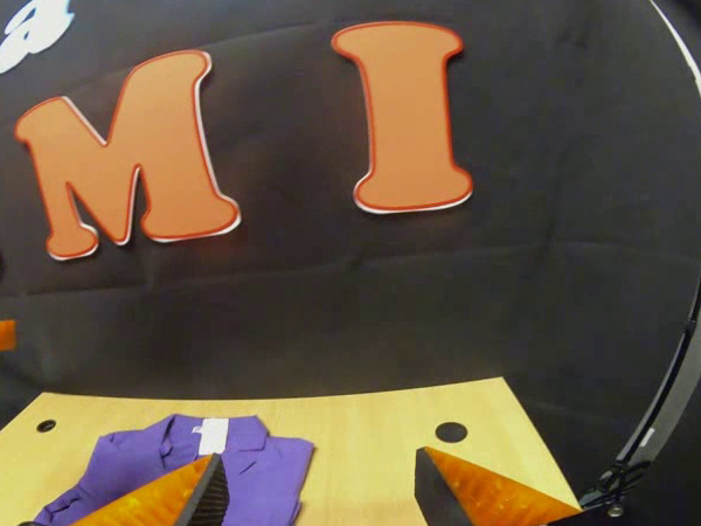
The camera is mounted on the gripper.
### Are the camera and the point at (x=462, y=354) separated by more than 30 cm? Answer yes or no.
Yes.

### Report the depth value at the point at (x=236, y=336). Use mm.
600 mm.

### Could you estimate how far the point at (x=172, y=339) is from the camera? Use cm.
59.6 cm.

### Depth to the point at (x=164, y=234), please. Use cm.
49.4 cm.

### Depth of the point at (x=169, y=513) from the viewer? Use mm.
79 mm.

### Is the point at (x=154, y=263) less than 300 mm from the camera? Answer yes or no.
No.

